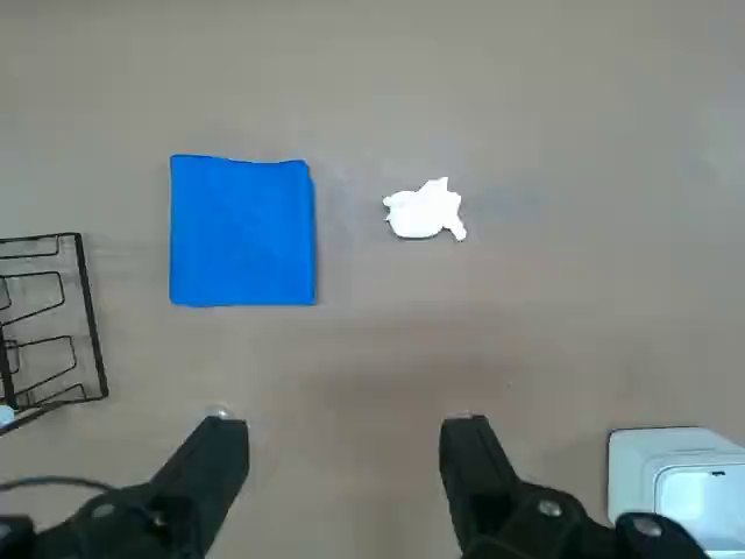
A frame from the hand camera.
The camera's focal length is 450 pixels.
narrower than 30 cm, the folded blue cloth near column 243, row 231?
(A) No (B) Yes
(B) Yes
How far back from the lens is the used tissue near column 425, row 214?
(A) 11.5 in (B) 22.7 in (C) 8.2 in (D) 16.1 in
(B) 22.7 in
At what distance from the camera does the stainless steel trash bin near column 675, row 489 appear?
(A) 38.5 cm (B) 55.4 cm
(B) 55.4 cm
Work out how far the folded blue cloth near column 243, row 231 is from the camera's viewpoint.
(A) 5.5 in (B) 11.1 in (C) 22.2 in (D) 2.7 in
(C) 22.2 in
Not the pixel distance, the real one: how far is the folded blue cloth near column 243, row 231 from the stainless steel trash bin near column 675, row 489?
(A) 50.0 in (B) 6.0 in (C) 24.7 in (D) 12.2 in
(C) 24.7 in
